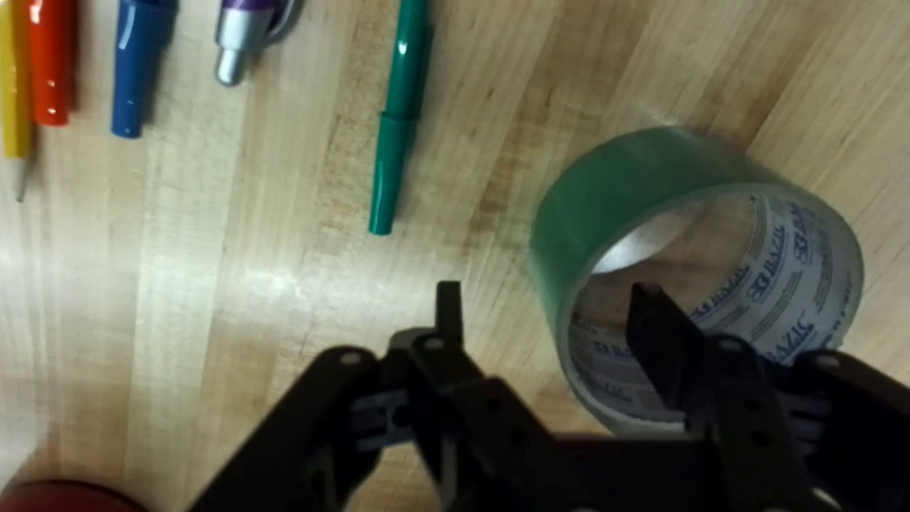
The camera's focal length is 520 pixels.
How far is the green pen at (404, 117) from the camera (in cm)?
15.9
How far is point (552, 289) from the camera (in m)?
0.15
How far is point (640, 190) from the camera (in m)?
0.14
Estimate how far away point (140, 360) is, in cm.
20.6
